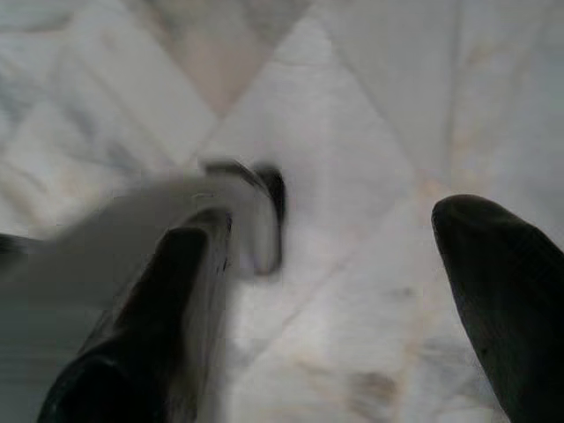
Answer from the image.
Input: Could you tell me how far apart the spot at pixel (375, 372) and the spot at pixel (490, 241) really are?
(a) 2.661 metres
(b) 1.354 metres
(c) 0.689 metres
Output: (c) 0.689 metres
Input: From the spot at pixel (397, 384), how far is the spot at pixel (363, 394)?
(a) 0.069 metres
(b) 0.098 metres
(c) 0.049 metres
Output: (a) 0.069 metres
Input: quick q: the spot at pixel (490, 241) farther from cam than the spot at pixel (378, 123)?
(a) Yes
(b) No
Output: (b) No
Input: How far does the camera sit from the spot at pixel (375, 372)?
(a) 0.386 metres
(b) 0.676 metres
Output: (b) 0.676 metres
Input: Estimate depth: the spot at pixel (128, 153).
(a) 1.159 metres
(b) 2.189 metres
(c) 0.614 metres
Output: (c) 0.614 metres
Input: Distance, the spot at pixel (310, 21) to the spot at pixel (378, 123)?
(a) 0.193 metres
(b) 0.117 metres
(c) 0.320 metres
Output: (a) 0.193 metres
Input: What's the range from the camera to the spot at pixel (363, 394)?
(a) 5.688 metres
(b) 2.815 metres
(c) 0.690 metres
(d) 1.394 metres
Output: (c) 0.690 metres
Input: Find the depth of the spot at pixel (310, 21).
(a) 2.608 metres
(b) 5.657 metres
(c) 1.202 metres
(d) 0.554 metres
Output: (d) 0.554 metres
